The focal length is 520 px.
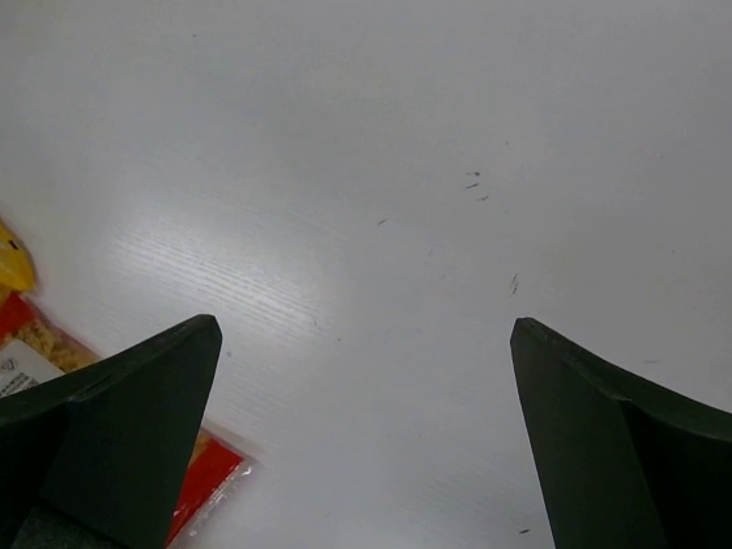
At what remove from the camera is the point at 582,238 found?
0.416 m

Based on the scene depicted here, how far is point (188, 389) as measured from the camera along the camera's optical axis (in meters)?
0.130

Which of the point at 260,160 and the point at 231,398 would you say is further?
the point at 260,160

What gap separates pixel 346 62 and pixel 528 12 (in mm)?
174

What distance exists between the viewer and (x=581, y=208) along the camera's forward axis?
0.421m

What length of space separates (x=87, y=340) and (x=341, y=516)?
0.241 m

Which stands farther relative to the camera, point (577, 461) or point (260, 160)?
point (260, 160)

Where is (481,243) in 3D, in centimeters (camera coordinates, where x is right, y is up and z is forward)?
(9.4, 2.5, 41.8)

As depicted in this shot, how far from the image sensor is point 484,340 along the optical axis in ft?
1.324

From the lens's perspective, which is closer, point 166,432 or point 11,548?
point 11,548

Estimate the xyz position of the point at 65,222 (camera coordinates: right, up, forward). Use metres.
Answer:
(-0.252, 0.044, 0.436)

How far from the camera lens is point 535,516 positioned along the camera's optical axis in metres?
0.378

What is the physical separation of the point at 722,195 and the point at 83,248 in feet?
1.755

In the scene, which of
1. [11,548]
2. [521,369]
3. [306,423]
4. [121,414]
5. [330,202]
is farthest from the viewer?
[330,202]

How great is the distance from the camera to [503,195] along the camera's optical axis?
425 millimetres

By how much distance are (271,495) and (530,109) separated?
37.8cm

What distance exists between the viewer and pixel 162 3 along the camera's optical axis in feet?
1.557

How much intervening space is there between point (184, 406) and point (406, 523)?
0.304 metres

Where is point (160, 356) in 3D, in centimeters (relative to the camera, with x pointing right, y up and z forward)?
(-4.5, -1.8, 11.4)

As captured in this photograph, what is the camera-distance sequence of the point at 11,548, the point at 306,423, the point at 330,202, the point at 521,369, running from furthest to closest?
the point at 330,202
the point at 306,423
the point at 521,369
the point at 11,548

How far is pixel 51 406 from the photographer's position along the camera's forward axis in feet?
0.271

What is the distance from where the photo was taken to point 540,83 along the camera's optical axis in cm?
44.3

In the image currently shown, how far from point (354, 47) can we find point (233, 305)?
250mm
